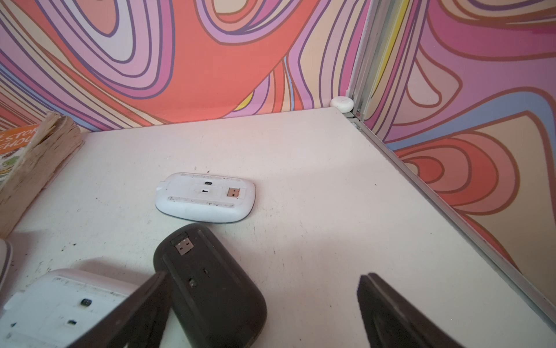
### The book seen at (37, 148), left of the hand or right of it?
Left

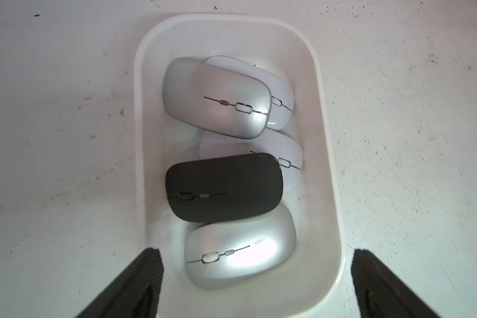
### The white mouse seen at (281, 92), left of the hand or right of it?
Right

